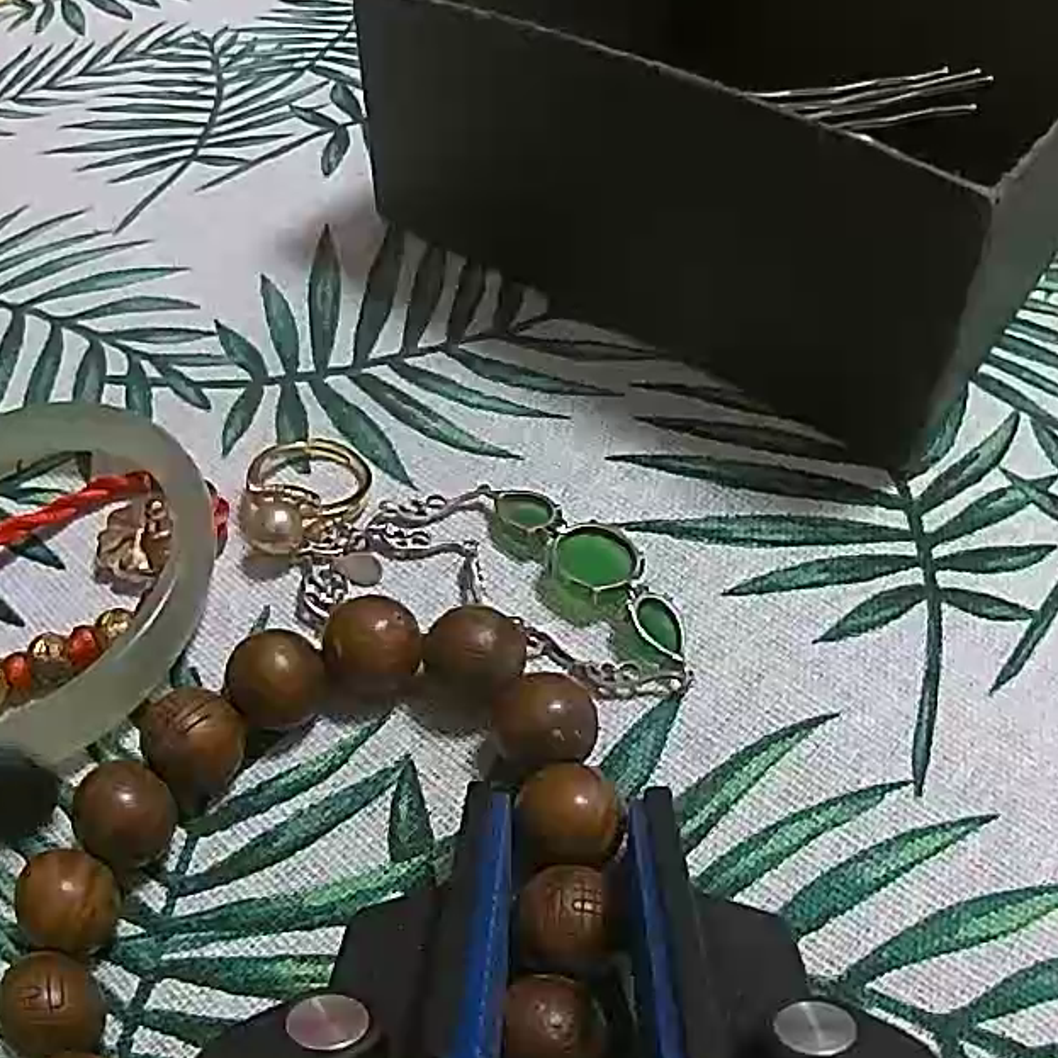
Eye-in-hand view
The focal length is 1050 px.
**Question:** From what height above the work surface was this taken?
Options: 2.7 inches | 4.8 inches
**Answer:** 4.8 inches

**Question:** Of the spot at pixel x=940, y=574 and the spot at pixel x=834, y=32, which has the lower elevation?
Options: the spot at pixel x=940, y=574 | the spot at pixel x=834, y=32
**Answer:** the spot at pixel x=940, y=574

